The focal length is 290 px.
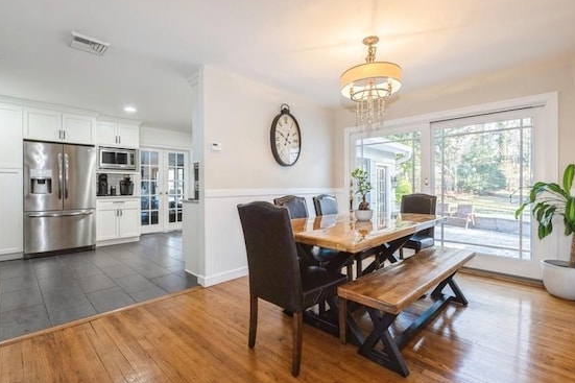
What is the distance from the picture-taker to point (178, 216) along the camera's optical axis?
6671 millimetres

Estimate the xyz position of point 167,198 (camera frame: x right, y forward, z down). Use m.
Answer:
(-2.69, 6.44, 0.16)

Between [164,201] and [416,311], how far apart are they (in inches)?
217

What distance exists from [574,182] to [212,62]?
3822 mm

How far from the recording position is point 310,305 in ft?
5.66

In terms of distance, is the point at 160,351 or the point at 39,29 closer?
the point at 160,351

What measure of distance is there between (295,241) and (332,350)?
769 millimetres

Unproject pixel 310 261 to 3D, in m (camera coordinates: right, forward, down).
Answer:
(0.18, 2.36, 0.56)

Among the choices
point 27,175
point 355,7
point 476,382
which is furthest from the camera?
point 27,175

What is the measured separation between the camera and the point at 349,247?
1627mm

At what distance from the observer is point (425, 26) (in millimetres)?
2329

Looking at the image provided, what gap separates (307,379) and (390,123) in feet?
11.6

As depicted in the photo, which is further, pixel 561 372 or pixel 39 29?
pixel 39 29

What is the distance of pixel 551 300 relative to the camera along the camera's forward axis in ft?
8.92

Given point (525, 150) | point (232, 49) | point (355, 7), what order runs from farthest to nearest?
point (525, 150) > point (232, 49) > point (355, 7)

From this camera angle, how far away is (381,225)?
2322 mm

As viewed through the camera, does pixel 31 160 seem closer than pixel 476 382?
No

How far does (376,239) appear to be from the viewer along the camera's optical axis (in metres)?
1.82

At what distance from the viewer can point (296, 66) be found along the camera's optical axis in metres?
3.09

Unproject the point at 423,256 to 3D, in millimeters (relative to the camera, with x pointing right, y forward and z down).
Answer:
(1130, 2479, 537)

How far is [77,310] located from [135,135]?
3733 millimetres

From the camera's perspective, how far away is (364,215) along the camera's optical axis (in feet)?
8.56

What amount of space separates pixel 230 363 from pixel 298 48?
258 centimetres
